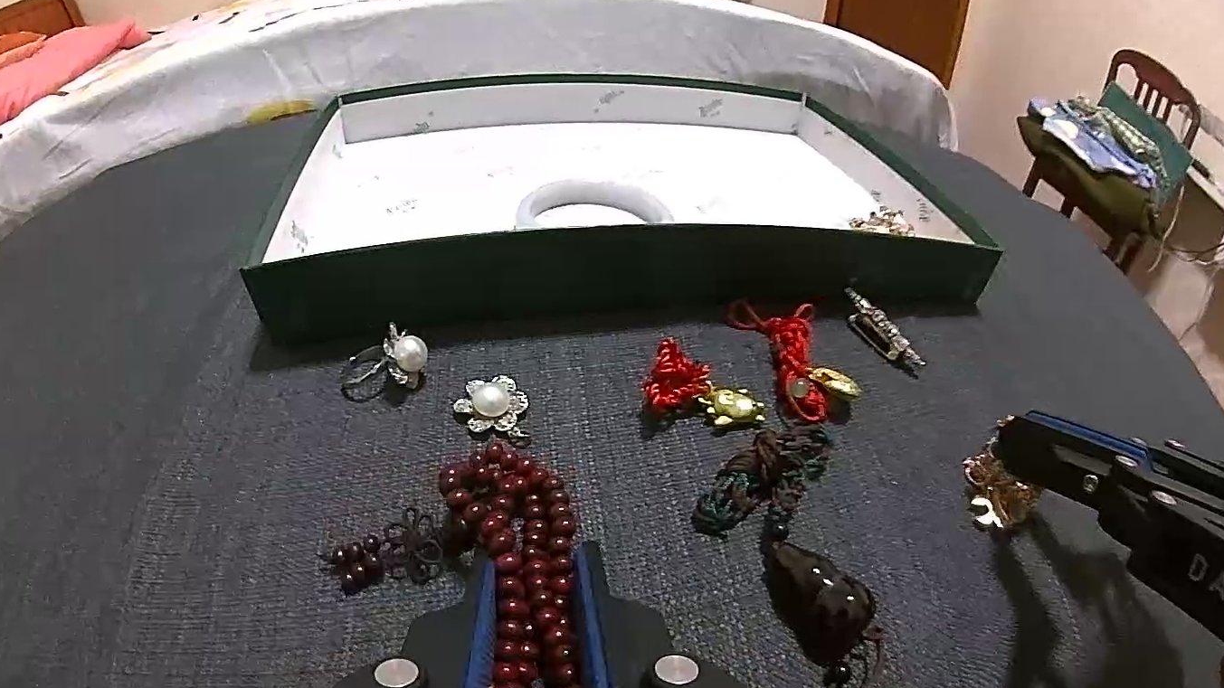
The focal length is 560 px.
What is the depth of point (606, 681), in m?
0.077
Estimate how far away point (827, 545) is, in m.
0.134
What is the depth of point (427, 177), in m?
0.270
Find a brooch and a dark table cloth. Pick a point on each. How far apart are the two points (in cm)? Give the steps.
Brooch: pixel (497, 404), depth ≈ 16.0 cm
Dark table cloth: pixel (75, 506), depth ≈ 13.8 cm
Gap across the image ≈ 14.8 cm
Depth gap = 16.0 - 13.8 = 2.2 cm
Straight-line distance = √(gap across the image² + depth gap²) = √(14.8² + 2.2²) = 15.0 cm
